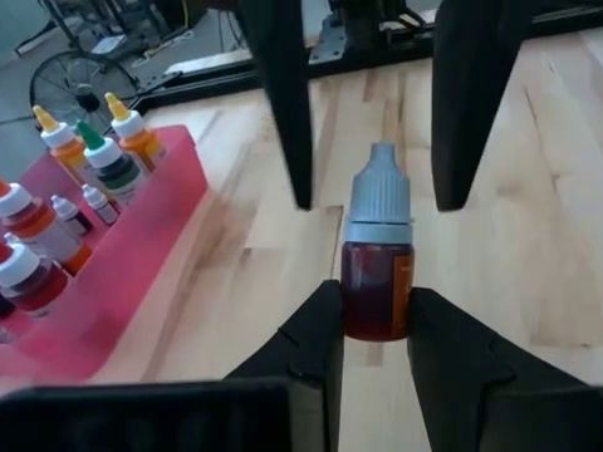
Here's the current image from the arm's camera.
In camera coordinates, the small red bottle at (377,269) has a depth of 0.094 m.
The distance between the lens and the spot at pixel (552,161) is 0.327 m.
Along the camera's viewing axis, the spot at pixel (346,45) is 0.562 m out.
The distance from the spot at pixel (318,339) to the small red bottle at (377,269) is 0.028 m.
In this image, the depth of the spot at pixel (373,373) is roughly 0.248 m.
